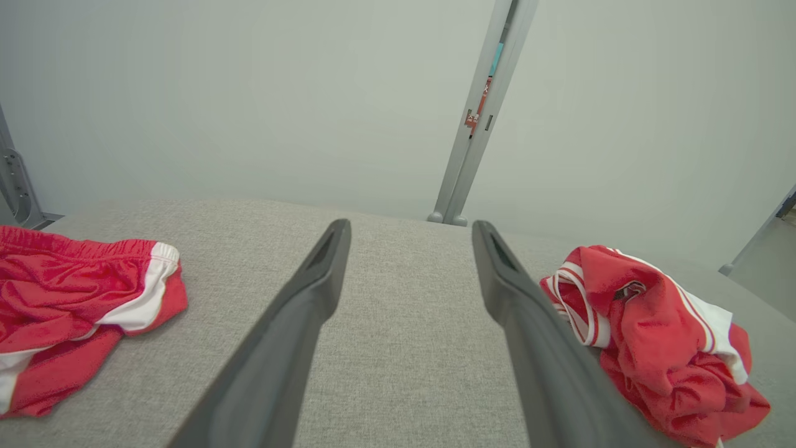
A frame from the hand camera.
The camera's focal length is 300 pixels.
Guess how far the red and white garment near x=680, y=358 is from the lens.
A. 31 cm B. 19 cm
B. 19 cm
